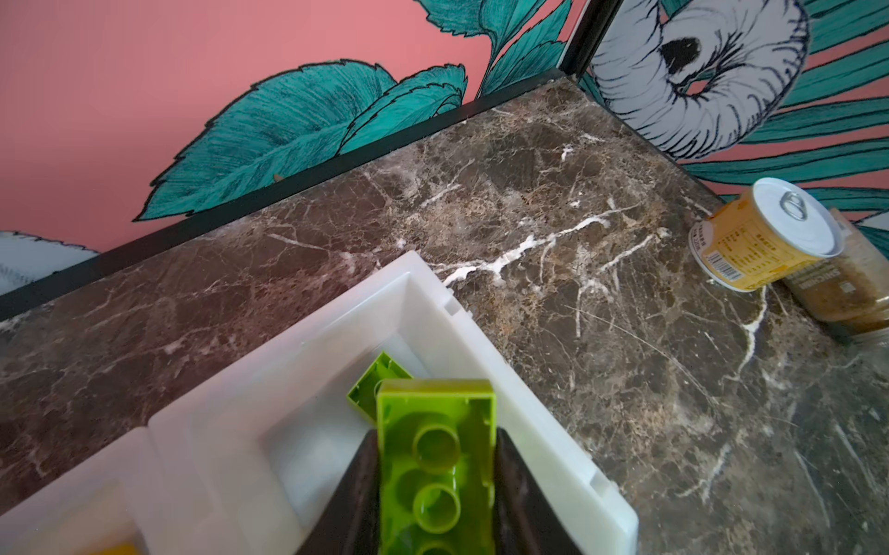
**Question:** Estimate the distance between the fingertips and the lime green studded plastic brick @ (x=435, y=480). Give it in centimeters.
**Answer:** 1.3 centimeters.

